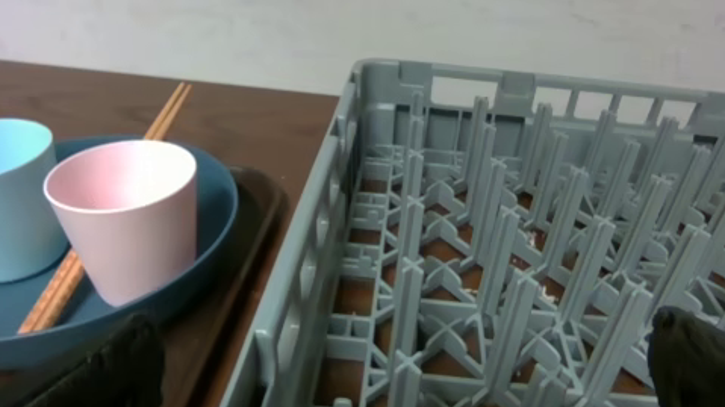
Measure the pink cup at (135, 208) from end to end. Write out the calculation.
Physical size ~ 9.2 cm
Edges: (103, 145), (172, 278)
Size in pixels = sqrt((172 - 103)**2 + (278 - 145)**2) = 150 px
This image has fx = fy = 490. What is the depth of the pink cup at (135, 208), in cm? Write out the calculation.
Depth = focal length * physical size / size in pixels = 490 * 9.2 / 150 = 30.1 cm
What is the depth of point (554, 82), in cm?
44.5
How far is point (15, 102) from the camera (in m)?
0.533
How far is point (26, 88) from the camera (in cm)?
56.6
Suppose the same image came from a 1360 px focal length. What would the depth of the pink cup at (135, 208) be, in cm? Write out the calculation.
Depth = focal length * physical size / size in pixels = 1360 * 9.2 / 150 = 83.4 cm
